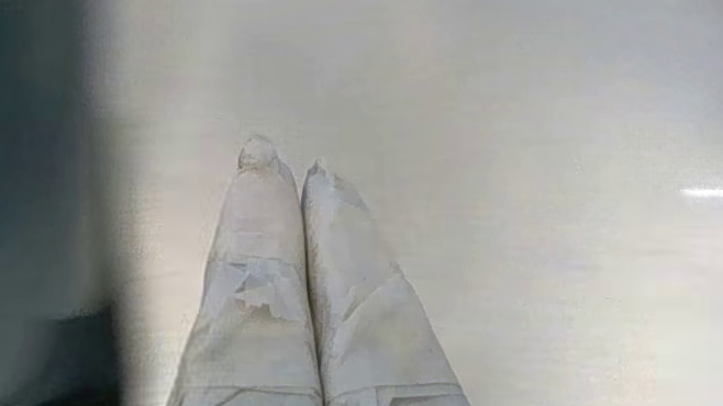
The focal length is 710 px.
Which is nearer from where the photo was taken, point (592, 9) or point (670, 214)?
point (670, 214)

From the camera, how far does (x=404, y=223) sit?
474 millimetres

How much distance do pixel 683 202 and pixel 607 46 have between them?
0.628 ft

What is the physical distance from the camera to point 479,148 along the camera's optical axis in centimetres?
54.9

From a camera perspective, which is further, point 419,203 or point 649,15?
point 649,15

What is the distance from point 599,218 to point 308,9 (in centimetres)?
28.3

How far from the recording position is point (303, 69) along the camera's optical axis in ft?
1.797

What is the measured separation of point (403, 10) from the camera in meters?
0.648

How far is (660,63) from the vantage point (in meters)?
0.709

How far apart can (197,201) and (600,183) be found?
1.011 ft

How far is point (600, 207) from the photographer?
546 mm

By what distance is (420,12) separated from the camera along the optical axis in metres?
0.653

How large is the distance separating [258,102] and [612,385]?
0.959 feet

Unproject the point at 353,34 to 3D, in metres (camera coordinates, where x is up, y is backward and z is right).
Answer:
(0.139, -0.599, -0.010)

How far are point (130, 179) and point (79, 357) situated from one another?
0.426ft

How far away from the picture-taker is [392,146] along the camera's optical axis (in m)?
0.521

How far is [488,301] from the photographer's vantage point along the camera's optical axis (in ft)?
1.487

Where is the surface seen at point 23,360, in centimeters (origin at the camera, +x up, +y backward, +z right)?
(-7.0, -29.2, -15.1)

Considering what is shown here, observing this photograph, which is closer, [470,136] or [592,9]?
[470,136]

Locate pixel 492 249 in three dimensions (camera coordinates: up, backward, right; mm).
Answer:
(-31, -485, 83)

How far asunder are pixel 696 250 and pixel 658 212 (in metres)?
0.037
